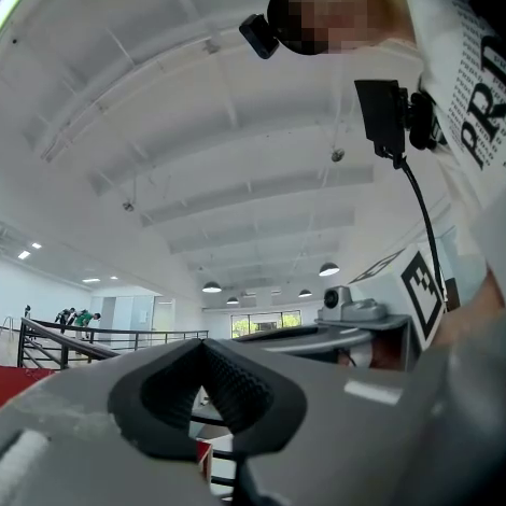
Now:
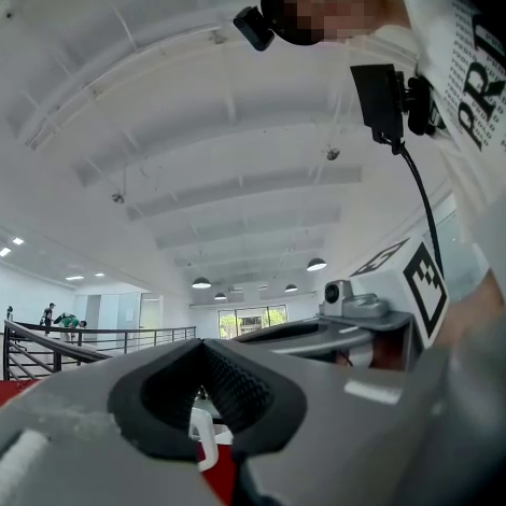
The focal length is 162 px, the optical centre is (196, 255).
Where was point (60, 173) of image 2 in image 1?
[75, 184]
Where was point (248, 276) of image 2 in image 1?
[260, 280]
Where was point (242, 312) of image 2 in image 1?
[256, 317]
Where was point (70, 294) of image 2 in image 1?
[87, 295]
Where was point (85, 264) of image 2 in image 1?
[99, 267]
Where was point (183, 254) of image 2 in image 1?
[195, 258]
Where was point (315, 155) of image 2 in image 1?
[322, 157]
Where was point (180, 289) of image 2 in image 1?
[192, 292]
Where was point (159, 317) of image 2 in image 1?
[172, 319]
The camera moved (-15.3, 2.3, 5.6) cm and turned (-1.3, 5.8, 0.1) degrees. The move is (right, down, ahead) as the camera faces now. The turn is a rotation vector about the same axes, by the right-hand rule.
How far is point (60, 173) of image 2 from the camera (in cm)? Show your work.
Match in image 1: (75, 184)
Lens distortion: too large to triangulate
Estimated depth ~ 207.3 cm
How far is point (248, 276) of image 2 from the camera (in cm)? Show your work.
Match in image 1: (260, 280)
Lens distortion: small
Without the rotation = (260, 280) rotated by (1.3, -5.8, -0.1) degrees = (242, 275)
Shift in x = 242 - 248 = -6 px, too small to triangulate
Estimated depth ~ 637.4 cm
